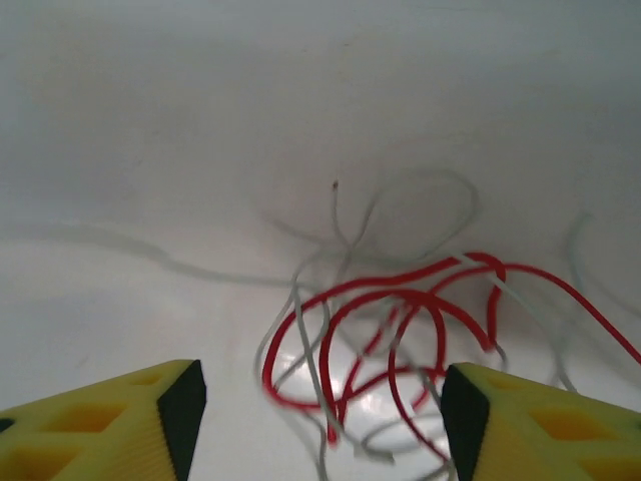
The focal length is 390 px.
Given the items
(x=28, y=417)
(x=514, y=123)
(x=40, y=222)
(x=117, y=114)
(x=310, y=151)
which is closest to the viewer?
(x=28, y=417)

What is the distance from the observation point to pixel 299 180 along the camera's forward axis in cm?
16.0

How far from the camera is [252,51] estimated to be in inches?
6.56

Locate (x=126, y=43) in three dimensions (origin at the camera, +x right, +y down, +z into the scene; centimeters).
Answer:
(-9.5, -9.7, 19.3)

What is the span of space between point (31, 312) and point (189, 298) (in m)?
0.12

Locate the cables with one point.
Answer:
(401, 321)

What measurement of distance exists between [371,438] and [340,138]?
0.12 m

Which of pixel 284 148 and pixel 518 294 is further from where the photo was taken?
pixel 284 148

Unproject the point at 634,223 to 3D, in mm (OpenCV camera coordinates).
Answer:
(97, -5, 119)

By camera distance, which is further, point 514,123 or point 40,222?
point 40,222

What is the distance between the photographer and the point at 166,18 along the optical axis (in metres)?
0.18

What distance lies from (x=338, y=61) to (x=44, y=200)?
0.592ft

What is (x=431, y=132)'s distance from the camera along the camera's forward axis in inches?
5.53

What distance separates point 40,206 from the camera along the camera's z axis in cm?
22.0

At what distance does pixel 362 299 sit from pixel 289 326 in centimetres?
3.4

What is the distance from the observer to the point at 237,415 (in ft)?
0.57

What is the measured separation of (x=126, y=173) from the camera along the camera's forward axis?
195 mm

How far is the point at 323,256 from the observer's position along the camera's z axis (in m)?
0.16
